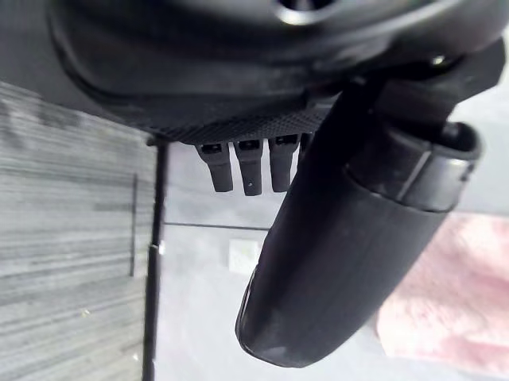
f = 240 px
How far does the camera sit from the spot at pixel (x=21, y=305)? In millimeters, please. Around 590 mm.
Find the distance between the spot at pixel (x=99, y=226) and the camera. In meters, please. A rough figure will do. 0.74 m.
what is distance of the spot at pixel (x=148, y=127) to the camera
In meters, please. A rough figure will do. Somewhere near 0.08 m.
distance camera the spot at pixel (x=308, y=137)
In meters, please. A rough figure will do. Approximately 0.13 m.
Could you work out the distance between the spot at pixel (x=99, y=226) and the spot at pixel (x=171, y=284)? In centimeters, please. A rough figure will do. About 28 cm.
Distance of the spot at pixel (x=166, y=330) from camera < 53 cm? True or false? false
